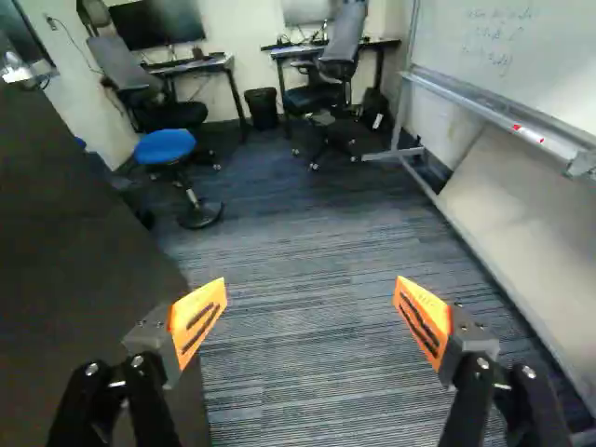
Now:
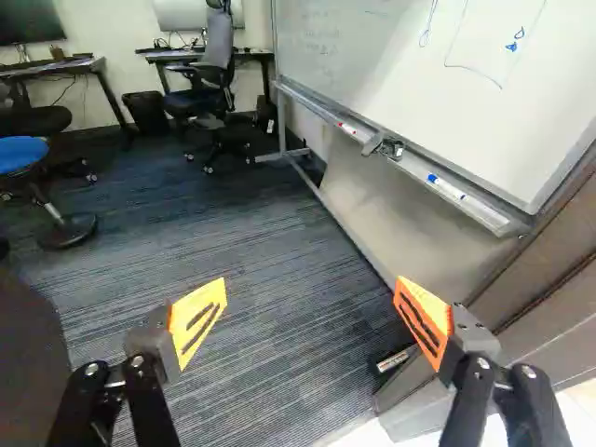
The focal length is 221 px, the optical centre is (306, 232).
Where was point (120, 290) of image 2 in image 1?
[237, 276]
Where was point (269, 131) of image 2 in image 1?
[375, 127]
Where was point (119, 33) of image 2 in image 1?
[249, 33]
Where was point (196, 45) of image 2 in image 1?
[315, 38]
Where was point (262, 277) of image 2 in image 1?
[369, 293]
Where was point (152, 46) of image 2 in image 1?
[275, 42]
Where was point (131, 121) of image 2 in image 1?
[248, 116]
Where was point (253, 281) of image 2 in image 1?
[360, 295]
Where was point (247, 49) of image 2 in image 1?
[367, 38]
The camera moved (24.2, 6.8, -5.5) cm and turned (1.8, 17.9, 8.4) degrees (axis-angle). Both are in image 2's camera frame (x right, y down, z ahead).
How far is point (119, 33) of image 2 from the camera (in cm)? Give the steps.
Same point in image 1: (249, 33)
Lens distortion: too large to triangulate
Estimated depth: about 205.1 cm
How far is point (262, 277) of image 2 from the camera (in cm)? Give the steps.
Same point in image 1: (369, 293)
Lens distortion: small
With the camera's turn undone = (369, 293) rotated by (-1.8, -17.9, -8.4) degrees = (307, 293)
Shift in x = 307 - 262 = 45 px
Pixels from centre = 307 - 306 = 1 px
Depth = (focal length * move right - pixels from centre * move ahead) / shift = (221 * 24.2 - 1 * (-5.5)) / 45 = (5348.2 - (-5.5)) / 45 = 5353.7 / 45 = 119.0 cm
